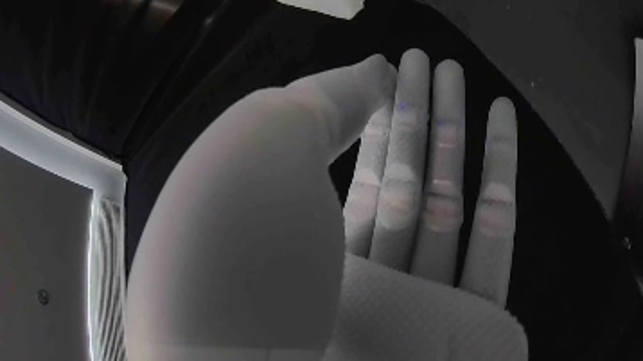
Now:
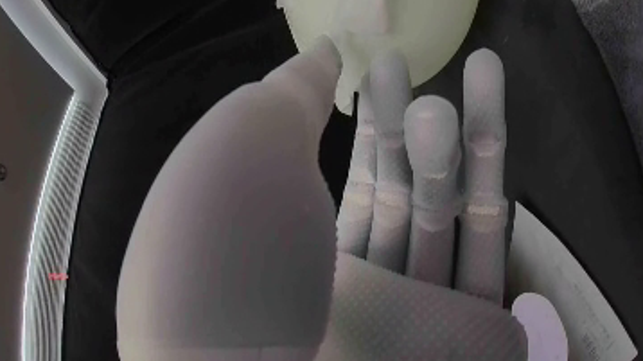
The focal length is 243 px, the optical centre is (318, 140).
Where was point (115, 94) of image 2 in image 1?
[133, 174]
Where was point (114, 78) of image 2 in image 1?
[128, 160]
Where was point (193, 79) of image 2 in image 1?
[197, 128]
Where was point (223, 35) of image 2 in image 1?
[213, 69]
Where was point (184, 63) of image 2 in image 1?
[185, 117]
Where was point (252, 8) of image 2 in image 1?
[233, 29]
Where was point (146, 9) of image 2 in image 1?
[135, 84]
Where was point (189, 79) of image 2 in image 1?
[193, 129]
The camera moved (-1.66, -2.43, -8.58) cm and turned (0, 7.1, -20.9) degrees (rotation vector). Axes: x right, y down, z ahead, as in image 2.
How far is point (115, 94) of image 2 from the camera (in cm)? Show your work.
In image 1: (133, 174)
Lens distortion: too large to triangulate
Depth ~ 101.0 cm
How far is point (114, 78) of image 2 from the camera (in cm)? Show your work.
In image 1: (128, 160)
Lens distortion: too large to triangulate
Depth ~ 105.6 cm
